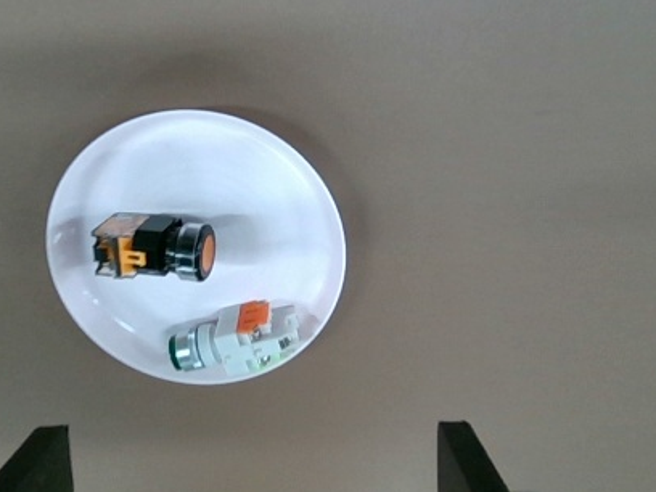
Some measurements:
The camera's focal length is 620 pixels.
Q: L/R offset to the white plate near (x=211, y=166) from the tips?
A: The TCP must translate sideways to align with the white plate near (x=211, y=166), by 3.7cm to the left.
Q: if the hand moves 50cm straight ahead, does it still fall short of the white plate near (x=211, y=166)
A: no
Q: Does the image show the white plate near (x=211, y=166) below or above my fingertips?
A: In the image, the white plate near (x=211, y=166) is above the fingertips.
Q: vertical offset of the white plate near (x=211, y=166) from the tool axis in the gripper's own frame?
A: The up/down move of the end effector in its own frame that lines it up with the white plate near (x=211, y=166) is 6.0cm up.
